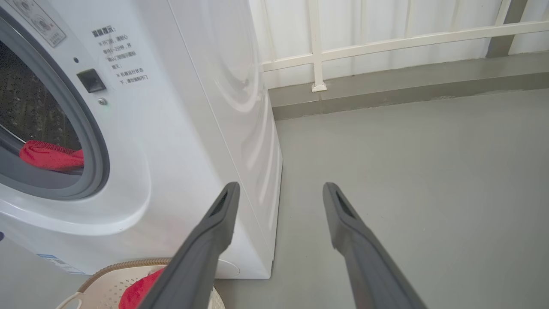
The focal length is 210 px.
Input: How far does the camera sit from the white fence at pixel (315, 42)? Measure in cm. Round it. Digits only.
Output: 87
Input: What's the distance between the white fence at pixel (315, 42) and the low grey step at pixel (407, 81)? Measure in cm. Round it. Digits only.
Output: 43
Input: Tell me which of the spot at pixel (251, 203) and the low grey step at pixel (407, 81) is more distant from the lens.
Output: low grey step at pixel (407, 81)
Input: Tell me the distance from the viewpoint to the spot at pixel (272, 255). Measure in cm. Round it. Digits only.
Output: 47
